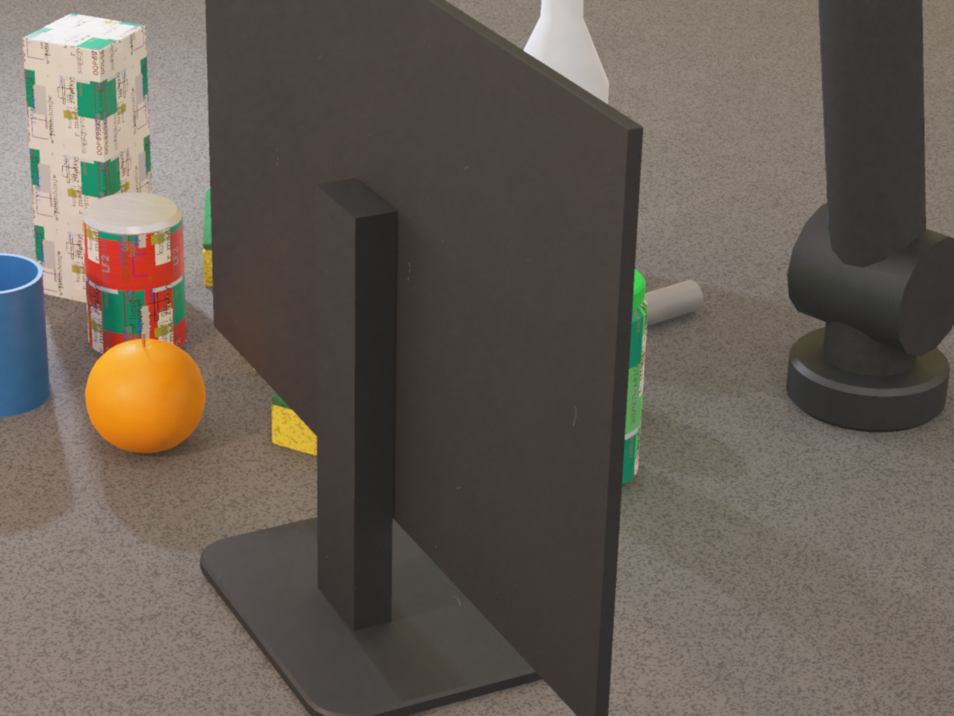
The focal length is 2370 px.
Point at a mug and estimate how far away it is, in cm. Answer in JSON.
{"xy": [22, 336], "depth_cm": 167.3}
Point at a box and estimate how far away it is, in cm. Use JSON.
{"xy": [83, 134], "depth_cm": 180.2}
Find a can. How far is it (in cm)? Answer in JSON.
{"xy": [134, 270], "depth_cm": 173.8}
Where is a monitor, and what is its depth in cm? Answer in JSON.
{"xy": [424, 348], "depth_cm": 132.7}
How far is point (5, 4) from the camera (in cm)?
254.1
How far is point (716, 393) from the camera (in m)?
1.754
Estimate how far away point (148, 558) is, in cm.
152.3
